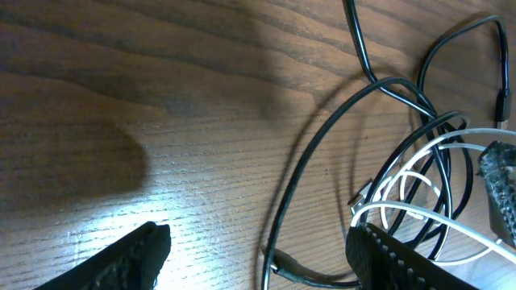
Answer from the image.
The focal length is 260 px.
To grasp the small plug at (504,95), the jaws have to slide right.
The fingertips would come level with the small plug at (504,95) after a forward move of 18.7 cm.
